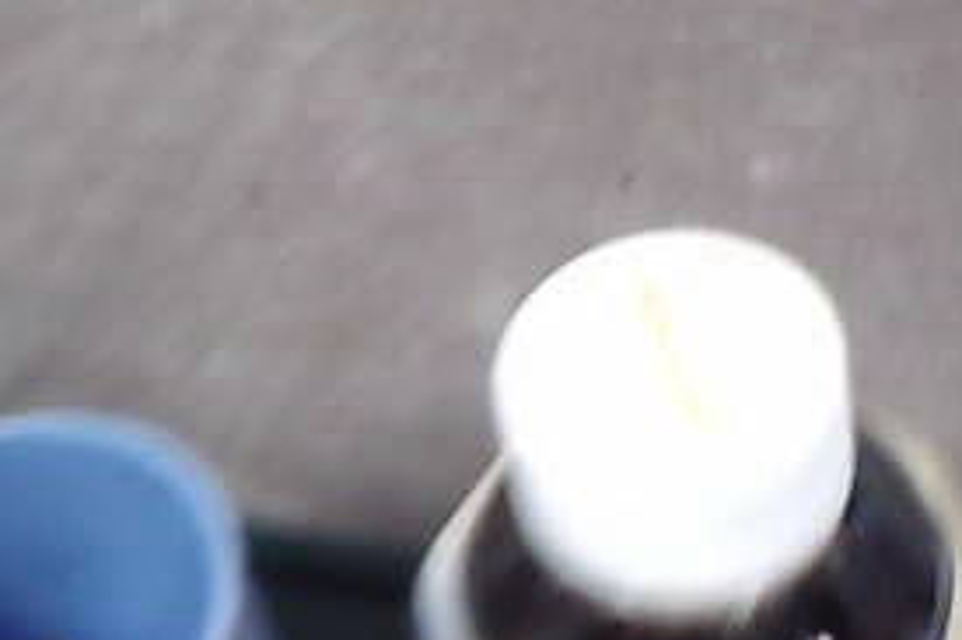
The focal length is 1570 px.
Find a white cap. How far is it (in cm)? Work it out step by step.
Position in the image: (676, 372)
Edge pixels: (644, 236), (710, 608)
Apparent span = √((710 - 644)² + (608 - 236)²) = 378 px
Actual span ≈ 3.3 cm
Depth = focal length · actual span / apparent span = 1570 · 3.3 / 378 = 13.7 cm
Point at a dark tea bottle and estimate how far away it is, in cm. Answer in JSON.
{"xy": [715, 617], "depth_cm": 13.9}
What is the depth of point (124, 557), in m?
0.285
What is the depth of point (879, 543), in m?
0.150
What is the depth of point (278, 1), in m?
0.516
